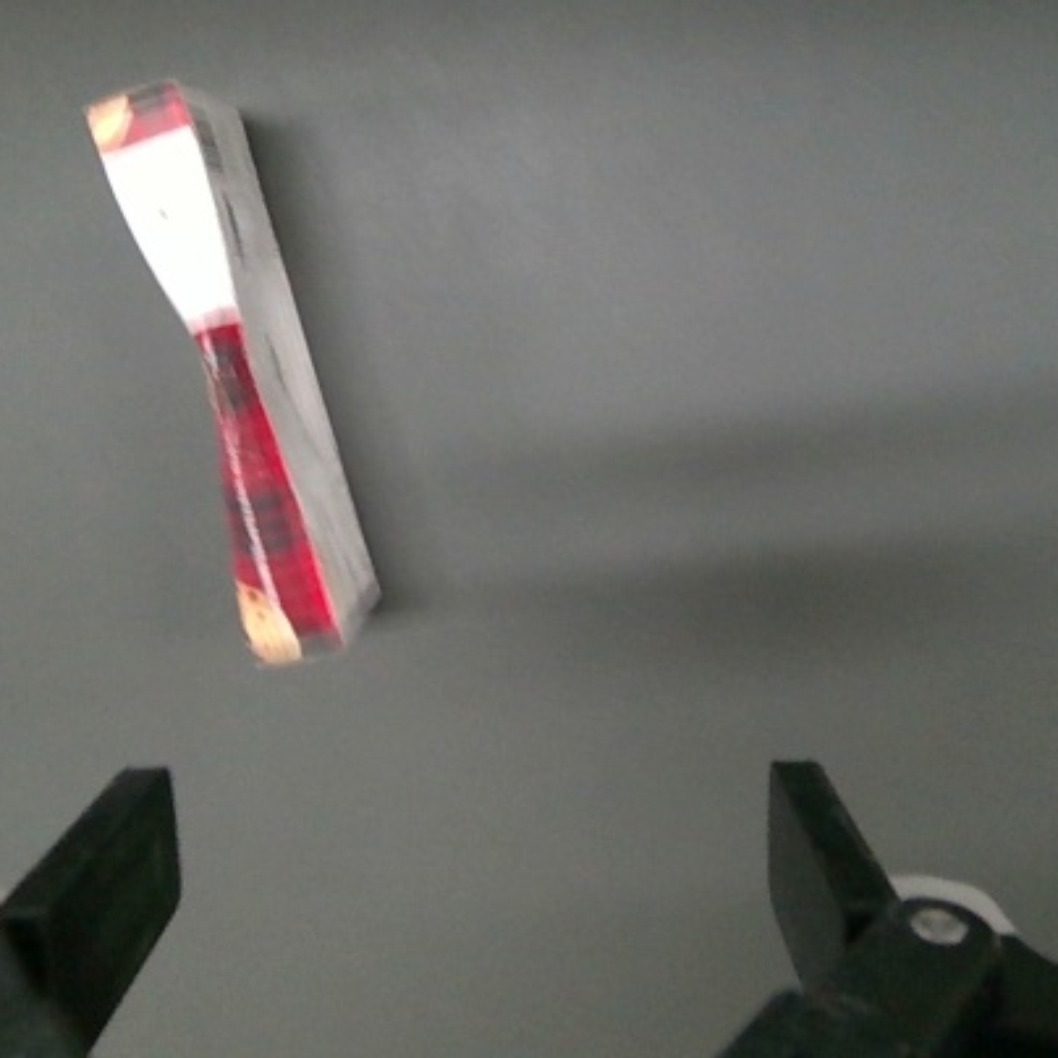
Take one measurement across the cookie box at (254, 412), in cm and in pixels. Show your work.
Actual size ≈ 23.8 cm
Opposite edges: (153, 84), (327, 649)
Apparent size = √((327 − 153)² + (649 − 84)²) = 591 px
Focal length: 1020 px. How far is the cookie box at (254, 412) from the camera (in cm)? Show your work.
Depth = focal length × actual size ÷ apparent size = 1020 × 23.8 ÷ 591 = 41.1 cm
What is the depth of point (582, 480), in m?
0.49
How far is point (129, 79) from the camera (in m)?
0.47
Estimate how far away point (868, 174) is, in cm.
44.9
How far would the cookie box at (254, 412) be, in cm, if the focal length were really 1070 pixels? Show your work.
Depth = focal length × actual size ÷ apparent size = 1070 × 23.8 ÷ 591 = 43.1 cm
